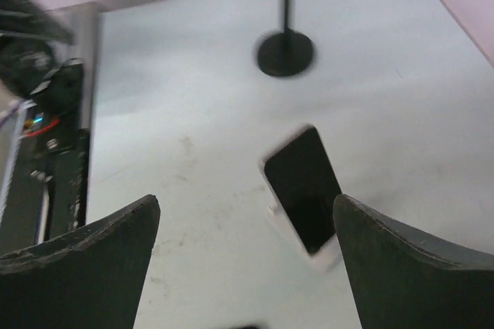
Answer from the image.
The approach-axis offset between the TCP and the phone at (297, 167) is 102 mm.
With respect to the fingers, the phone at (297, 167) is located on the right.
